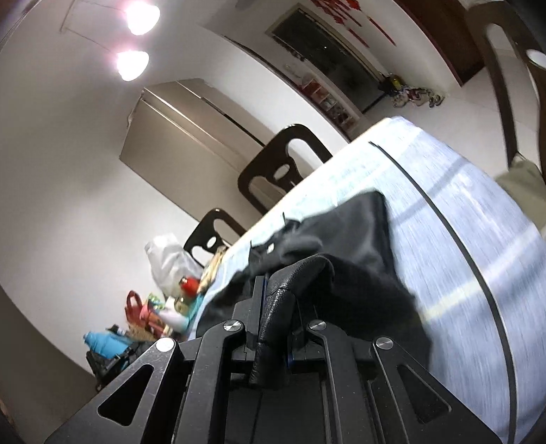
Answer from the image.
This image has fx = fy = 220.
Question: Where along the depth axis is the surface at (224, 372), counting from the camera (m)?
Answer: 0.060

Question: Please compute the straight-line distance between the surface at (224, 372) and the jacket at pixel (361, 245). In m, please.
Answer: 0.257

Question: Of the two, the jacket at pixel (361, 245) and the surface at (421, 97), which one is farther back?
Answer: surface at (421, 97)

